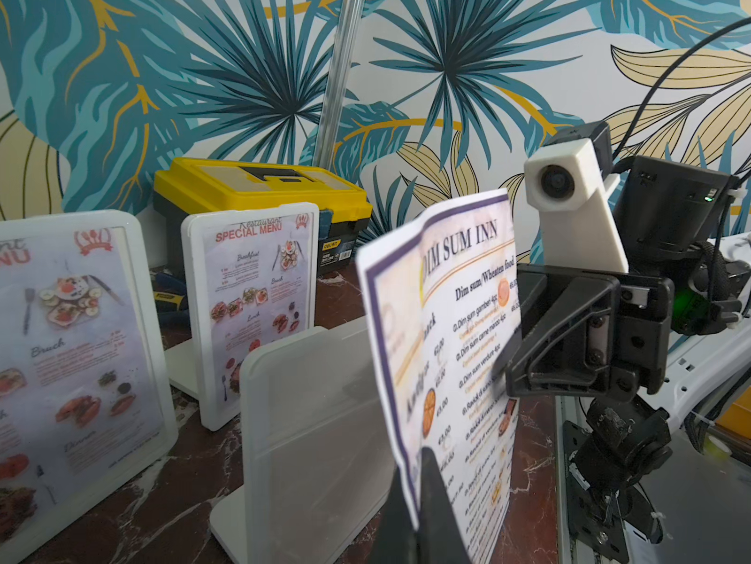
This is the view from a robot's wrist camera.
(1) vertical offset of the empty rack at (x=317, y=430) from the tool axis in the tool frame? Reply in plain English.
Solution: Shift 0.102 metres down.
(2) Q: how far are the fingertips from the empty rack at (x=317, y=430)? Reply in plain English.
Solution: Around 0.155 metres to the empty rack at (x=317, y=430).
